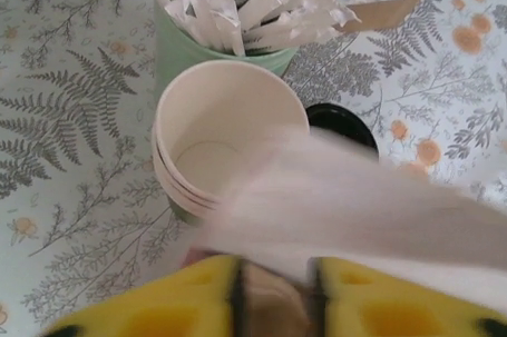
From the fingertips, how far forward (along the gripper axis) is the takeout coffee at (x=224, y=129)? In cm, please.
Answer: Around 22.8 centimetres forward.
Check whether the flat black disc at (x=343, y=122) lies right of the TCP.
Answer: yep
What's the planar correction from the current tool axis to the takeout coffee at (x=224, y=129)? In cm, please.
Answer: You'd move 3.9 centimetres left and 8.3 centimetres down.
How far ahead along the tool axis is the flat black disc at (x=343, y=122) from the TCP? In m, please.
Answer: Around 0.306 metres to go.
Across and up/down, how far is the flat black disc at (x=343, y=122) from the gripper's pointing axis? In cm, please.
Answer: Move 6.7 centimetres right and 11.6 centimetres down.
